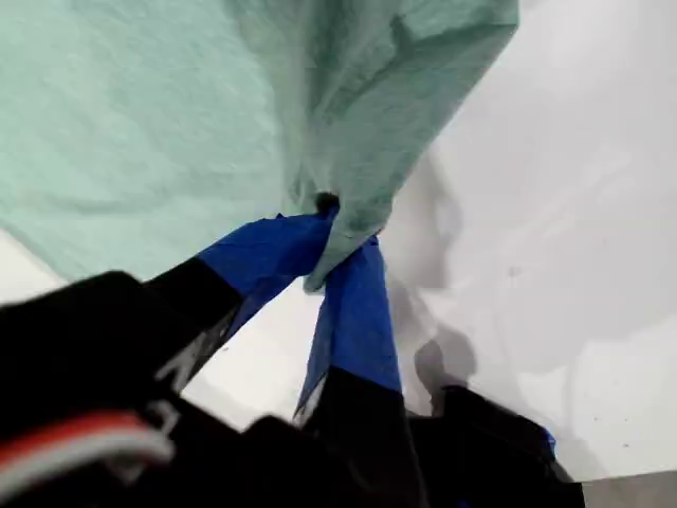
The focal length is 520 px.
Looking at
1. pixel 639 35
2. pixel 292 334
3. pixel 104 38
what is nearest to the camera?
pixel 639 35

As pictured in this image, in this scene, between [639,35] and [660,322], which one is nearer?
[639,35]

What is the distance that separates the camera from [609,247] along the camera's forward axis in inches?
8.48

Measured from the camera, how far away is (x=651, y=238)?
0.207 meters

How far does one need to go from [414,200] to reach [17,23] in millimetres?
194

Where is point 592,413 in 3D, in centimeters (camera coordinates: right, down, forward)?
(13.6, 8.4, 27.7)

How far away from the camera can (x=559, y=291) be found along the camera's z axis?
0.778 ft

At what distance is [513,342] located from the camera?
0.265 meters

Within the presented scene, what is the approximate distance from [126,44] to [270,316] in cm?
17.1

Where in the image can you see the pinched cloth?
(370, 137)

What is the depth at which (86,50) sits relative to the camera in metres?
0.235

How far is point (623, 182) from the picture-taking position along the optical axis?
198mm

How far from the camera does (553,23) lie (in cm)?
17.5

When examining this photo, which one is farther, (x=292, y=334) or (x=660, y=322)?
(x=292, y=334)

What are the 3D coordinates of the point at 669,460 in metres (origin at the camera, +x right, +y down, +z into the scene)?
(0.181, 0.112, 0.283)

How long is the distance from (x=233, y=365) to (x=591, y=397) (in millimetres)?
228

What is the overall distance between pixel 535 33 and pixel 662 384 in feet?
0.592

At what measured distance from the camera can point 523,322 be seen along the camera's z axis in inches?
10.06
